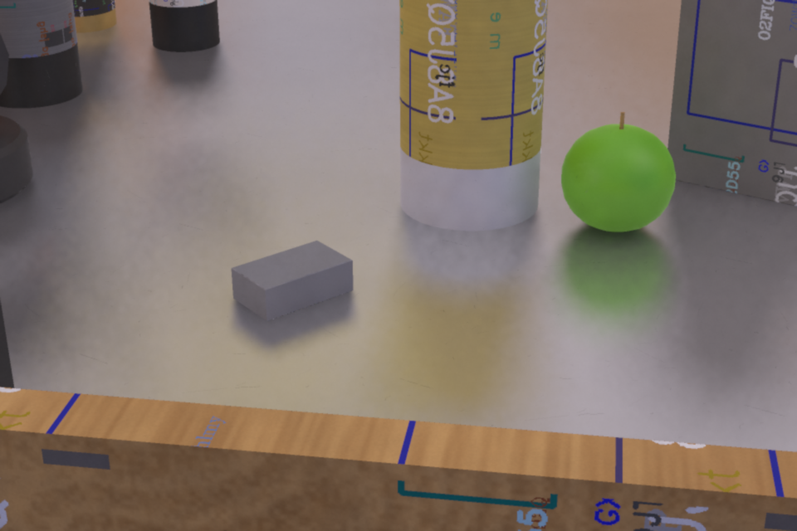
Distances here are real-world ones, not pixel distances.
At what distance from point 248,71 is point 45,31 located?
0.575 feet

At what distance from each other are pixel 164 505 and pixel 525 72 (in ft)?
1.532

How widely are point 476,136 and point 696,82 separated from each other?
163 millimetres

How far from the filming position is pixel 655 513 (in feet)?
1.027

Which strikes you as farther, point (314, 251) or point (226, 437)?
point (314, 251)

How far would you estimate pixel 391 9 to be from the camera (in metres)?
1.253

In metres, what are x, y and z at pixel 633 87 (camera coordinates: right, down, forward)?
(0.189, -0.143, 1.029)

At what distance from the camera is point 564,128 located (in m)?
0.943

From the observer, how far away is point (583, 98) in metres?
1.005

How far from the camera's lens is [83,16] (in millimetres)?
1176

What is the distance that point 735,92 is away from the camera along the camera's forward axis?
0.804 metres

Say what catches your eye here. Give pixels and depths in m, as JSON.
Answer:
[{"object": "block", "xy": [292, 280], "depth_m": 0.676}]

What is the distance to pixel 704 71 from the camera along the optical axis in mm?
810

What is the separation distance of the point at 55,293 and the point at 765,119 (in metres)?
0.442

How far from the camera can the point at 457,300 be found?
696 millimetres

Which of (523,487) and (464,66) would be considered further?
(464,66)

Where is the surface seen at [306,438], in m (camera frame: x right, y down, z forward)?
(-0.024, 0.045, 0.329)

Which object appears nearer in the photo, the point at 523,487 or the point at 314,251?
the point at 523,487
